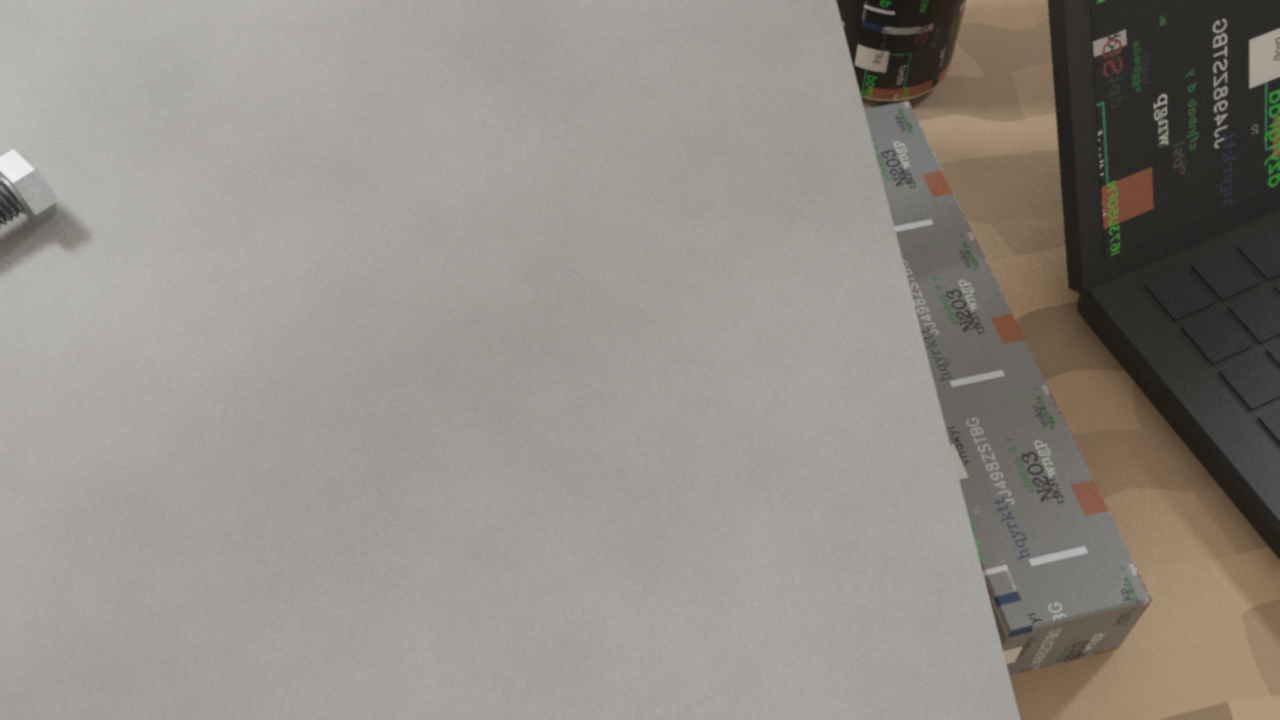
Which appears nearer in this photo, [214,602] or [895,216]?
[214,602]

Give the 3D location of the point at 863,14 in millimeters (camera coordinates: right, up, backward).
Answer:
(79, 122, -496)

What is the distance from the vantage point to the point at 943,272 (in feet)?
1.446

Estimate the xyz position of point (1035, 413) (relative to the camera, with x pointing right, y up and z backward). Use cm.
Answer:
(11.6, -1.6, -41.1)

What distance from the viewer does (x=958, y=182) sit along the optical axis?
508mm

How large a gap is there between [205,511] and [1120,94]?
1.050 ft

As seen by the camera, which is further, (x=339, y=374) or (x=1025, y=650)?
(x=1025, y=650)

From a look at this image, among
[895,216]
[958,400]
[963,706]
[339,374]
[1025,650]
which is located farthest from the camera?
[895,216]

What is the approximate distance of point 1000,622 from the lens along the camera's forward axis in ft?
1.240

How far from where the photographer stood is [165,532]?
9.13 inches

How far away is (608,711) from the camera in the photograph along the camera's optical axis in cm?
21.4

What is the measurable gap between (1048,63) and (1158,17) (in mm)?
110

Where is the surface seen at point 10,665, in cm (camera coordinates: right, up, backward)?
(-9.8, -4.8, -21.9)

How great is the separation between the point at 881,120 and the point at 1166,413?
13.4 centimetres

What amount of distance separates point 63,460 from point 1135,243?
35.0 centimetres

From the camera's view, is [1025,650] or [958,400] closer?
[1025,650]

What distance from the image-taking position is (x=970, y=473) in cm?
40.0

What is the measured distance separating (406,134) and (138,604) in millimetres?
107

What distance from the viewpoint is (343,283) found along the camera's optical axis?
261 millimetres

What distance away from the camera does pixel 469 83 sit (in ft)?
0.950

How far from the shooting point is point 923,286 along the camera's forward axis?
0.438m

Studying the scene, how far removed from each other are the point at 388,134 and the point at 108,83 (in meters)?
0.061

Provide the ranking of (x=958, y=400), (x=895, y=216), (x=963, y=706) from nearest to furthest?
(x=963, y=706) → (x=958, y=400) → (x=895, y=216)
